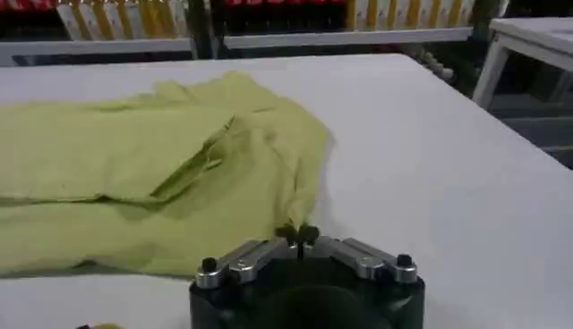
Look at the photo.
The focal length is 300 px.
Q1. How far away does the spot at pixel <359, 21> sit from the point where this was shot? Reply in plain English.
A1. It's about 1039 mm away.

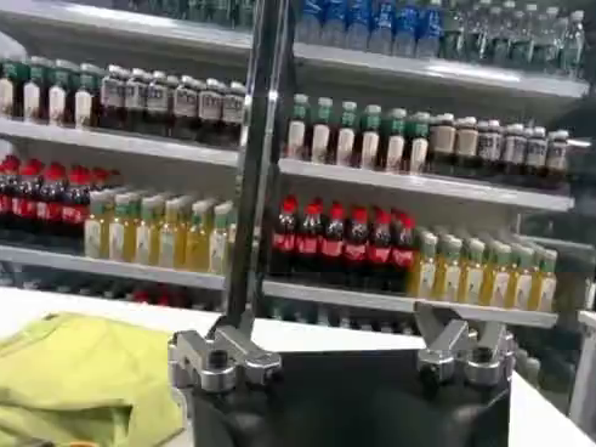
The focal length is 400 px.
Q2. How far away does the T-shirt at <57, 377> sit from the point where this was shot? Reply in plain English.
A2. It's about 381 mm away.

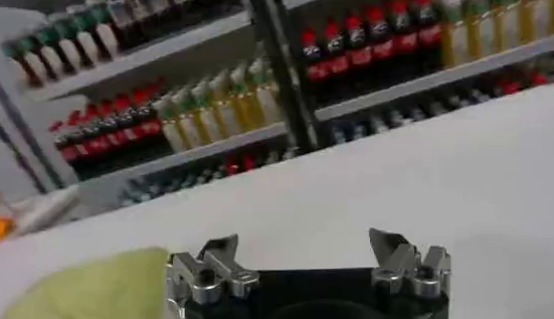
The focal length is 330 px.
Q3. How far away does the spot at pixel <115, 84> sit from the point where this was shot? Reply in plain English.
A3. It's about 1504 mm away.

